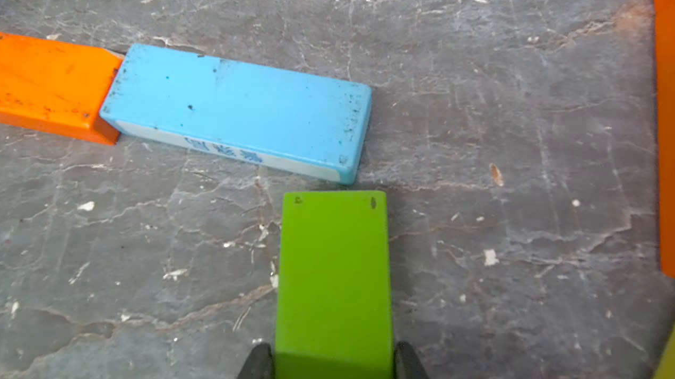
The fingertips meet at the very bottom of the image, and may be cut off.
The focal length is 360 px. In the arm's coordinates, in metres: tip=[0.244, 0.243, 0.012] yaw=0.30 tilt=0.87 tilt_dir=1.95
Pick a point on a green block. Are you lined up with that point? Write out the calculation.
Green block: at (334, 281)
Where the gripper would land, going straight down: (338, 373)
Offset right in the picture ≈ 0.000 m
Offset up in the picture ≈ 0.021 m
Picture right, in the arm's axes = (cos(yaw), sin(yaw)) = (cos(0.30), sin(0.30)) = (0.955, 0.296)
Picture up, in the arm's axes = (-sin(yaw), cos(yaw)) = (-0.296, 0.955)
Move = offset right × picture right + offset up × picture up = 0.000 × (0.955, 0.296) + 0.021 × (-0.296, 0.955) = (-0.006, 0.020) m
Goal = tip + move = (0.244, 0.243) + (-0.006, 0.020) = (0.238, 0.263) m
Length of the move = √((-0.006)² + 0.020²) = 0.021 m
Lined up (within 0.02 m)? 0.021 ≥ 0.02, so no
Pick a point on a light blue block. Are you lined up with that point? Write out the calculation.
Light blue block: at (237, 110)
Where the gripper would land, going straight down: (338, 373)
Offset right in the picture ≈ -0.033 m
Offset up in the picture ≈ 0.071 m
Picture right, in the arm's axes = (cos(yaw), sin(yaw)) = (cos(0.30), sin(0.30)) = (0.955, 0.296)
Picture up, in the arm's axes = (-sin(yaw), cos(yaw)) = (-0.296, 0.955)
Move = offset right × picture right + offset up × picture up = -0.033 × (0.955, 0.296) + 0.071 × (-0.296, 0.955) = (-0.053, 0.058) m
Goal = tip + move = (0.244, 0.243) + (-0.053, 0.058) = (0.191, 0.301) m
Length of the move = √((-0.053)² + 0.058²) = 0.079 m
Lined up (within 0.02 m)? 0.079 ≥ 0.02, so no
